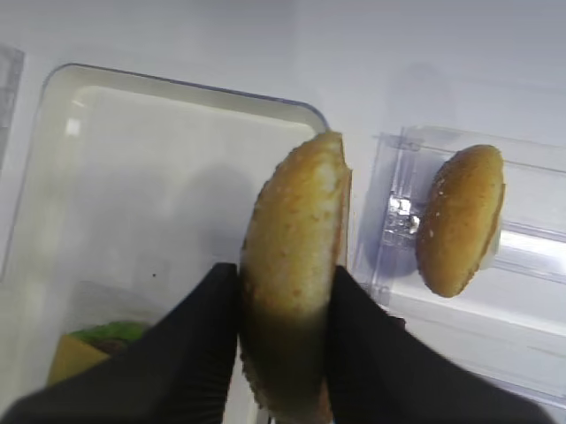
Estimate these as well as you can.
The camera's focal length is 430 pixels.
> Please report the distance between the lens and pixel x=215, y=35.
0.370 metres
> What's the camera depth reading for pixel x=398, y=194?
0.330 metres
> So how far is pixel x=482, y=230 from pixel x=376, y=244?
0.113 metres
> Along the viewing direction, how far away is pixel x=213, y=284?
0.102 metres
> What margin of depth does pixel x=376, y=244 have over pixel x=482, y=230?
0.106 metres
> Camera-to-pixel x=251, y=283 range?
0.111 metres
> Estimate, in the real 3D scene, the distance from pixel x=251, y=283 to pixel x=341, y=294.
0.025 metres
> Pixel x=341, y=294 is how far from the camera?
0.099 metres
